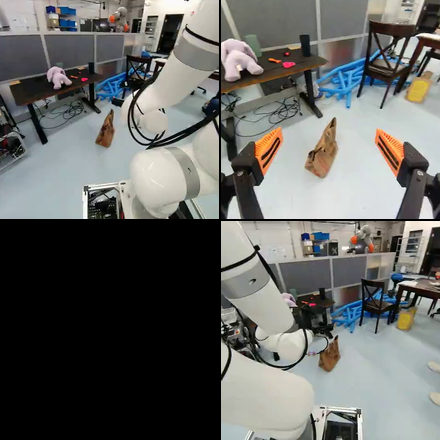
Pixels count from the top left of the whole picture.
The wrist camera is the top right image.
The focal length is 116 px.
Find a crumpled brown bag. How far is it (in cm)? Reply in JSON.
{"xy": [323, 153], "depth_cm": 79.6}
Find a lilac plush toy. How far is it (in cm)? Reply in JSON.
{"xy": [237, 61], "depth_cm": 71.2}
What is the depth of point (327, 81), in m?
1.896
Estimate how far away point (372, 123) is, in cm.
130.8
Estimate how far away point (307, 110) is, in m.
1.453
